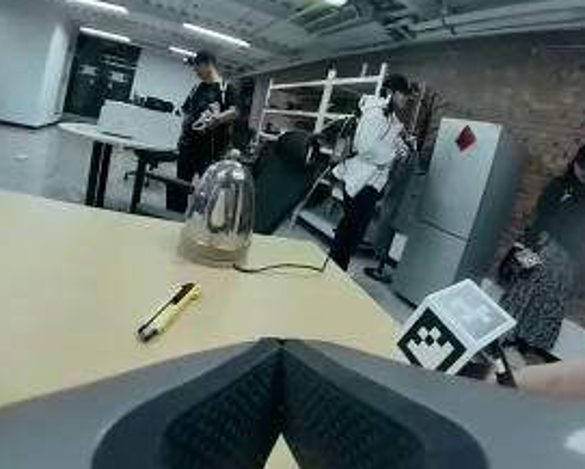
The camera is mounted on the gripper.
* **farther of the spot at pixel 141,219 and the spot at pixel 156,16:** spot at pixel 156,16
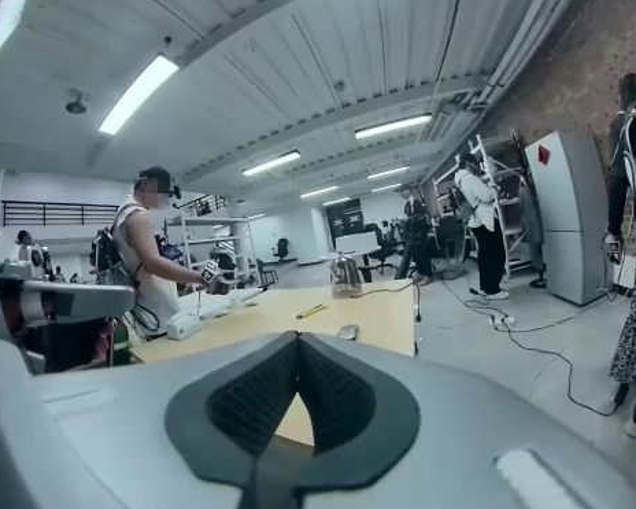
* **farther of the spot at pixel 269,324 and the spot at pixel 380,141:** spot at pixel 380,141
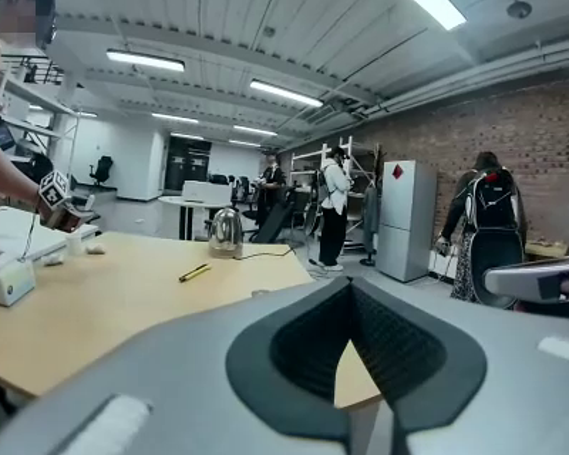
* **farther of the spot at pixel 199,300 and the spot at pixel 248,268:** spot at pixel 248,268
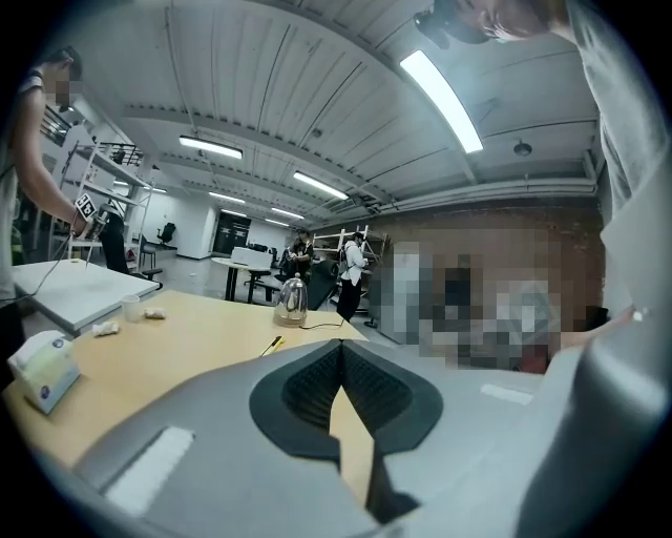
* **farther of the spot at pixel 355,180 and the spot at pixel 309,132:** spot at pixel 355,180
